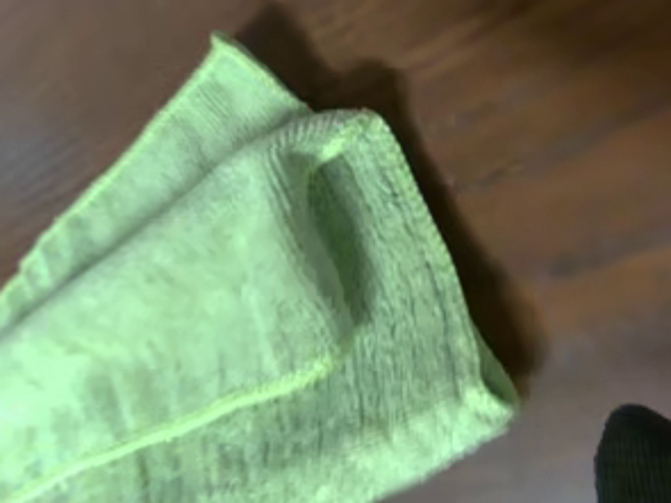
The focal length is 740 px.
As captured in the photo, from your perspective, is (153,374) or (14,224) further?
(14,224)

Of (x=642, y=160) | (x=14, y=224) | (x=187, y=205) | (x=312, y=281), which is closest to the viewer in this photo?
(x=642, y=160)

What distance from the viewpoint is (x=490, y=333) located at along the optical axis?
18.5cm

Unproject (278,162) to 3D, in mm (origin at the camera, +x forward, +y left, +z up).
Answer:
(190, 15, 23)

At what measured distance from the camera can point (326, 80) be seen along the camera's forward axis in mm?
208

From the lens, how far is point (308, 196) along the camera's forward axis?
193 mm

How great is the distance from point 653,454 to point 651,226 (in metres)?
0.085

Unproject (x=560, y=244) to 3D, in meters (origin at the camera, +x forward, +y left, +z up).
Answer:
(0.175, -0.050, 0.002)

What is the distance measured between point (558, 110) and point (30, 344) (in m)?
0.181

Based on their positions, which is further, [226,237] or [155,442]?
[155,442]

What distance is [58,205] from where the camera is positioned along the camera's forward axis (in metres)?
0.275

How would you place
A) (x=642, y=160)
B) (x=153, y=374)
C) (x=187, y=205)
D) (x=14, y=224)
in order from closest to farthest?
1. (x=642, y=160)
2. (x=187, y=205)
3. (x=153, y=374)
4. (x=14, y=224)

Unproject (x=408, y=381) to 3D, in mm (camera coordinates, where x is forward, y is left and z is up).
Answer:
(179, -16, -30)

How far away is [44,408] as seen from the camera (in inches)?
9.98

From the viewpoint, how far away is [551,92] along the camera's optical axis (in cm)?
17.5

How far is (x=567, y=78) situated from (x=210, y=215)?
9.6cm

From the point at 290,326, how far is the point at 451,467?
5.2 centimetres

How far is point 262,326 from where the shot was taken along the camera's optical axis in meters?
0.198

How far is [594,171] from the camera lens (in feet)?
0.561

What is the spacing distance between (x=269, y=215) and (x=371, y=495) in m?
0.073

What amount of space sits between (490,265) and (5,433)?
0.191 metres

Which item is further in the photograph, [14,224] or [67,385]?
[14,224]

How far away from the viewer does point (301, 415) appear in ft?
0.659
